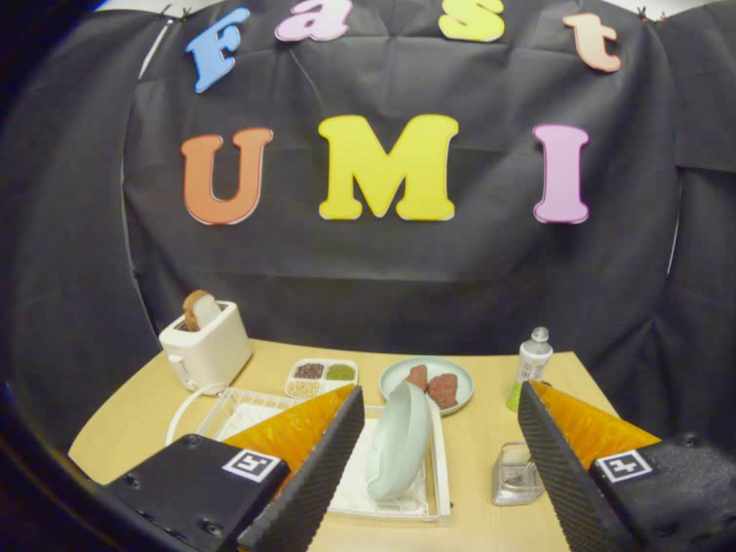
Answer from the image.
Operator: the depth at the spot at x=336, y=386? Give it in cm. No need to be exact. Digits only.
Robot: 63
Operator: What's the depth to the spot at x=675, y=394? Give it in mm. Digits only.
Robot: 523
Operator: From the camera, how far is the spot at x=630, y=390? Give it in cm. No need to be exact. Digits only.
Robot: 75
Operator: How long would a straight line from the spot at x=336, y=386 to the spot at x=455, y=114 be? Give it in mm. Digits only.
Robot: 772
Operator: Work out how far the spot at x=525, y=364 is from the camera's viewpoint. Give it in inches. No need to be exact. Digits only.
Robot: 19
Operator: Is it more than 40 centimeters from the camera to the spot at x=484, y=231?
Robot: Yes.
